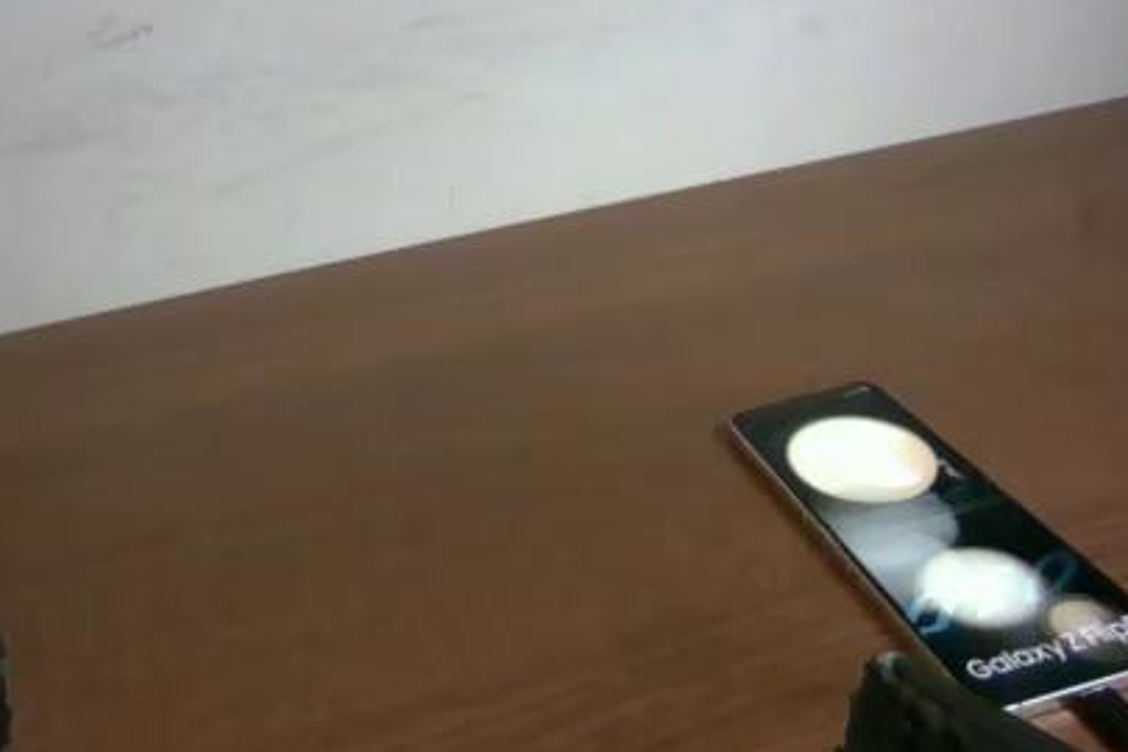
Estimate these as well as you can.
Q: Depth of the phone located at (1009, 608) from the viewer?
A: 29.4 cm
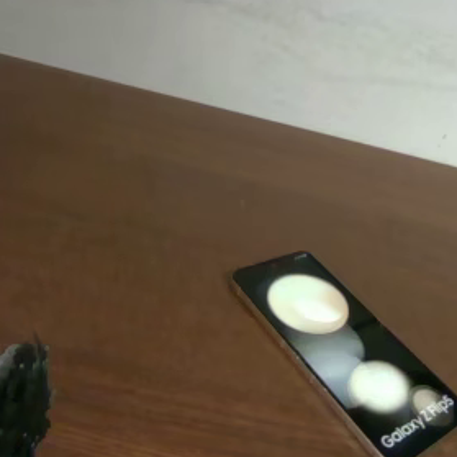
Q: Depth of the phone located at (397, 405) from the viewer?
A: 30.4 cm
